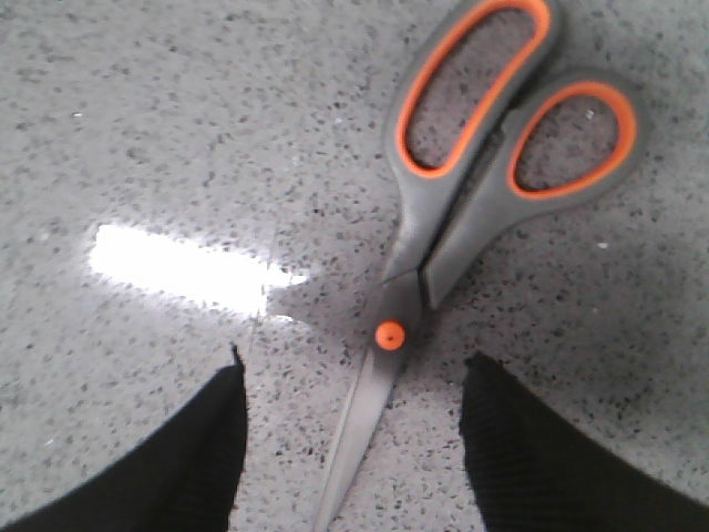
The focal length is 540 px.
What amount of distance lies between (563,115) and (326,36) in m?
0.085

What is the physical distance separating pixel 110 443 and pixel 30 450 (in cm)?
3.1

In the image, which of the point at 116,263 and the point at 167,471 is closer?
the point at 167,471

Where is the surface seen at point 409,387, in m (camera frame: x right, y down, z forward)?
(0.018, 0.048, 0.195)

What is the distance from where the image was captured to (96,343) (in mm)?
200

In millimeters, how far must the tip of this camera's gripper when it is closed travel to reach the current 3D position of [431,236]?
79

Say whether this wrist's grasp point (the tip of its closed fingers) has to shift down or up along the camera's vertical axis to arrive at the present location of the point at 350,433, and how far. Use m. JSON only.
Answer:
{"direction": "down", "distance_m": 0.033}

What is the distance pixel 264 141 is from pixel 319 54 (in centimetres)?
3.5

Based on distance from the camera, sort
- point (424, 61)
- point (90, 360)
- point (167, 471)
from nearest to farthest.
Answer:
point (167, 471) → point (424, 61) → point (90, 360)

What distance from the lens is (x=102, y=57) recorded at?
19.3 cm

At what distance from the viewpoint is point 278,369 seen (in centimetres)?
19.7

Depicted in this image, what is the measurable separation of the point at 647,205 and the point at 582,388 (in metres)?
0.066

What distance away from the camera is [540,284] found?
0.189 meters

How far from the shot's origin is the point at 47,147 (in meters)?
0.196

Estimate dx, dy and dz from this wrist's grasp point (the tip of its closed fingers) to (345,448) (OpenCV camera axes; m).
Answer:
(-0.006, 0.038, 0.079)

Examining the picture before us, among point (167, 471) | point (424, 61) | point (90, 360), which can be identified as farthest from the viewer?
point (90, 360)

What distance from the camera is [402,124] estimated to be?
181 mm

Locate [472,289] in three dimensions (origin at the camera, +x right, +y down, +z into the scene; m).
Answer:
(0.040, 0.013, 0.191)

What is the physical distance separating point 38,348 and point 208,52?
0.125 metres

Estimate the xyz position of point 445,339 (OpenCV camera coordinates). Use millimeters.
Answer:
(31, 30, 193)

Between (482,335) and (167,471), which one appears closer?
(167,471)

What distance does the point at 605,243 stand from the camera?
0.186 m

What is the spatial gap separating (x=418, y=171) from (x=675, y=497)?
0.129m

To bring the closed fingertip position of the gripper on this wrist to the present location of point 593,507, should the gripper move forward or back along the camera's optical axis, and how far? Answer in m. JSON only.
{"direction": "back", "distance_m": 0.053}

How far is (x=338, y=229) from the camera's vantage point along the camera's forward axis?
0.629 feet

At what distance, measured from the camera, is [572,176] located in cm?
18.5

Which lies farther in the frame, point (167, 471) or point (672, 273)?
point (672, 273)
